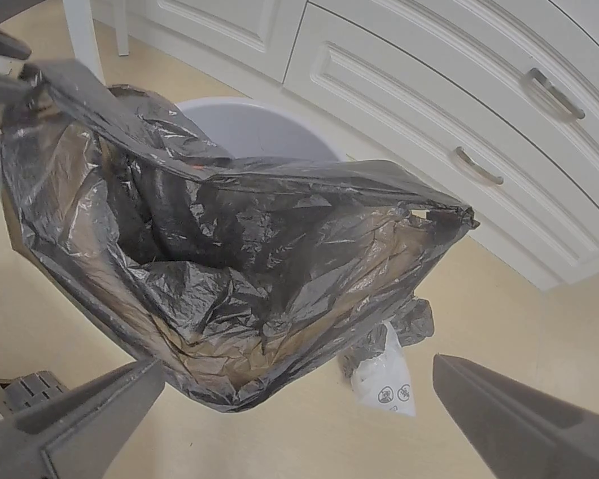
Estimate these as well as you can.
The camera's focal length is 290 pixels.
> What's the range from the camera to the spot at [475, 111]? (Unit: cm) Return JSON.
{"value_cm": 39.9}
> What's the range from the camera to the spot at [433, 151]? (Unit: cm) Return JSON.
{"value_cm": 49.9}
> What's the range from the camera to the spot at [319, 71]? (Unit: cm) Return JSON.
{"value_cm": 48.2}
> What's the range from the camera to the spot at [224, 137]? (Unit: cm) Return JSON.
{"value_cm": 29.3}
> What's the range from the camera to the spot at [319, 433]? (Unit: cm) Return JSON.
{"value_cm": 37.5}
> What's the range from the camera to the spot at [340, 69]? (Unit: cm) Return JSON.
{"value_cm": 45.9}
